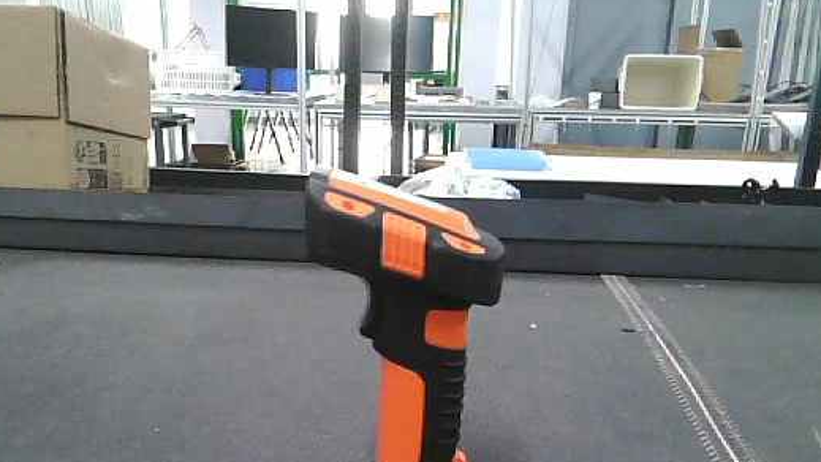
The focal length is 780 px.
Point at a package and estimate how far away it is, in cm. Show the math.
Pixel: (34, 102)
Edges: (12, 185), (17, 6)
Size in pixels = √((17 − 12)² + (185 − 6)²) = 179 px
True size ≈ 21.6 cm
Depth = focal length × true size / size in pixels = 780 × 21.6 / 179 = 94.1 cm
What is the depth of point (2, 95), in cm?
97.3
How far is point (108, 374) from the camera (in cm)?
62.2
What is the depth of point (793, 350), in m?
0.700
